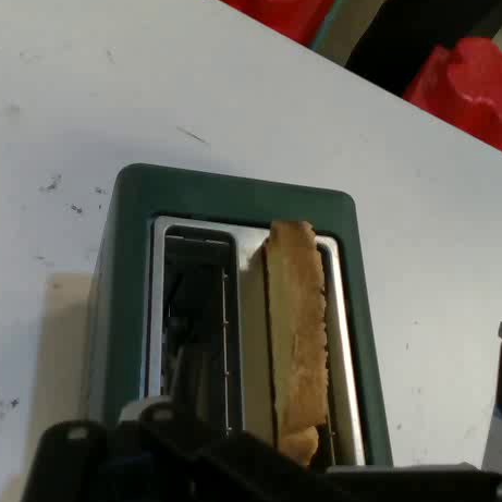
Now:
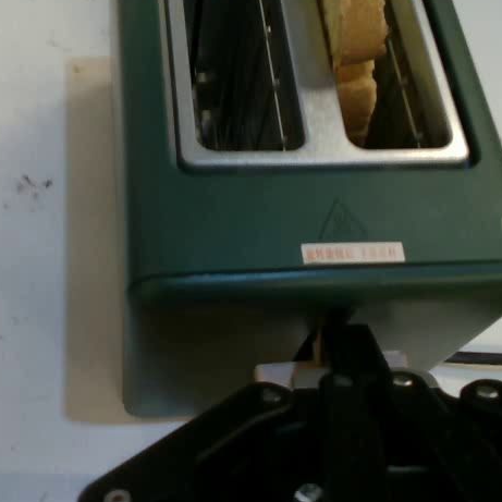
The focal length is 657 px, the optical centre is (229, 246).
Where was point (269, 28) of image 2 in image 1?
[228, 373]
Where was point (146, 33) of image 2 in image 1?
[127, 386]
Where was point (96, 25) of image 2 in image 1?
[81, 242]
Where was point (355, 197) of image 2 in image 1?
out of view
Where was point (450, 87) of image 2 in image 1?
[367, 454]
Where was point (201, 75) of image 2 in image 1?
[168, 338]
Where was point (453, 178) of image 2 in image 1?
out of view
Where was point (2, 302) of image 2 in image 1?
out of view
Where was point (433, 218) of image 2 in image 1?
out of view
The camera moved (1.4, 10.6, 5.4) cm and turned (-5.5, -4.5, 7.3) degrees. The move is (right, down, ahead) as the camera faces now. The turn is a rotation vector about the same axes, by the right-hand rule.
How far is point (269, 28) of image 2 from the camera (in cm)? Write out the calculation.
Same point in image 1: (228, 373)
Lens distortion: small
Without the rotation = (228, 373) rotated by (5.5, 4.5, -7.3) degrees = (291, 305)
Parallax in y = 305 - 28 = 277 px
Pixels from centre = 305 - 246 = 59 px
Depth = (focal length * move down - pixels from centre * move ahead) / parallax = (657 * 10.6 - 59 * 5.4) / 277 = (6964.2 - 318.6) / 277 = 6645.6 / 277 = 24.0 cm
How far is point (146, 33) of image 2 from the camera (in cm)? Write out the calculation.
Same point in image 1: (127, 386)
Lens distortion: small
Without the rotation = (127, 386) rotated by (5.5, 4.5, -7.3) degrees = (195, 329)
Parallax in y = 329 - 33 = 296 px
Pixels from centre = 329 - 246 = 83 px
Depth = (focal length * move down - pixels from centre * move ahead) / parallax = (657 * 10.6 - 83 * 5.4) / 296 = (6964.2 - 448.2) / 296 = 6516 / 296 = 22.0 cm
